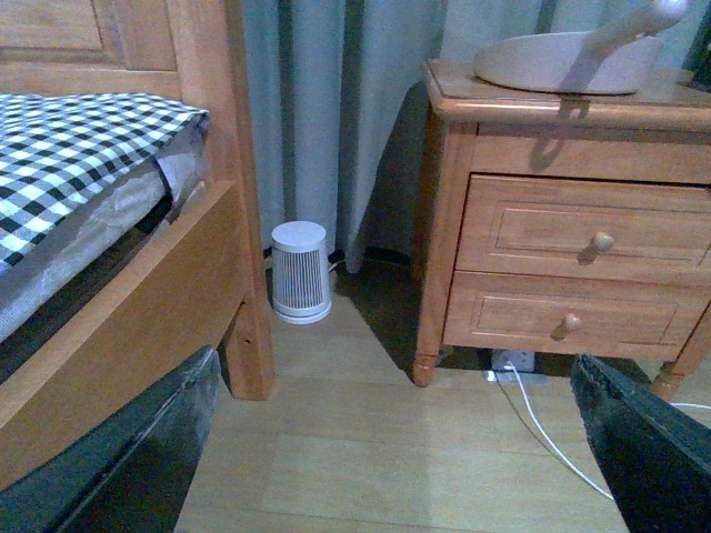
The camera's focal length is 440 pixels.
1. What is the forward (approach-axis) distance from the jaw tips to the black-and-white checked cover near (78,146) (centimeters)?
25 centimeters from the fingertips.
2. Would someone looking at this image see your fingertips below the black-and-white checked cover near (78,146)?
Yes.
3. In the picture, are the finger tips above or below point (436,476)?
In the picture, the finger tips are above point (436,476).
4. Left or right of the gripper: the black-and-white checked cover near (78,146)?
Looks like left.
